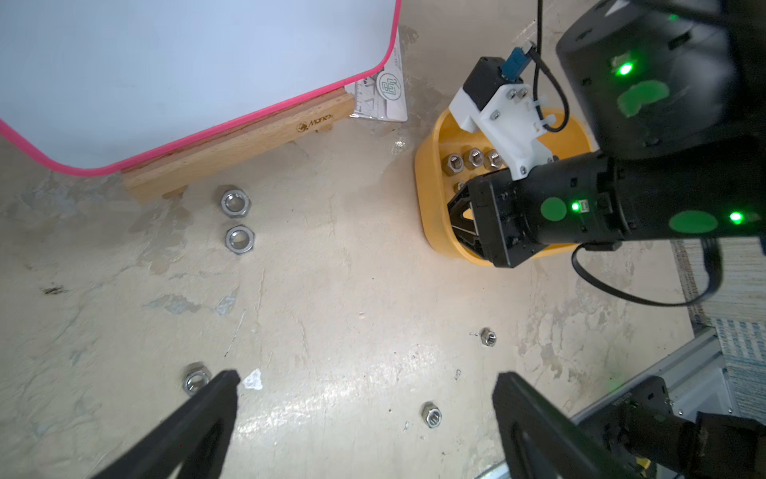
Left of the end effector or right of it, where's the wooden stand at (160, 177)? I'm going with left.
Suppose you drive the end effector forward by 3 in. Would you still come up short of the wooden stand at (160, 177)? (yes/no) Yes
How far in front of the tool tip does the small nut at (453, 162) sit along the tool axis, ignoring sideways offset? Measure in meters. 0.28 m along the approach axis.
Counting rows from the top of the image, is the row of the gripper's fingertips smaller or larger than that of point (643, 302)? The row number is larger for the gripper's fingertips.
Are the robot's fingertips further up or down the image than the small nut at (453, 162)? In the image, the robot's fingertips appear further down.
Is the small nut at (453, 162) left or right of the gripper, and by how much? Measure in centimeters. Just about 10 cm right.
